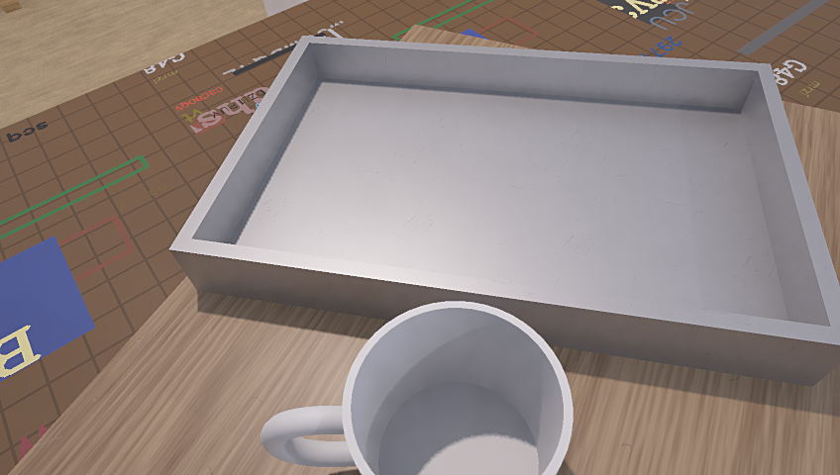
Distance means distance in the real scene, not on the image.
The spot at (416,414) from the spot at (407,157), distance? About 16.3 cm.
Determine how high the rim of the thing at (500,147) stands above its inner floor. About 2.9 cm.
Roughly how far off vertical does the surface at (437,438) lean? About 90°.
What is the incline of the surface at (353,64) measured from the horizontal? About 90°.
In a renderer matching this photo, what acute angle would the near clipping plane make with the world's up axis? About 51°.
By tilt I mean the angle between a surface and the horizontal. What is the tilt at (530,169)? About 0°.
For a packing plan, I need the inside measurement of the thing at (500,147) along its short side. About 17.9 cm.
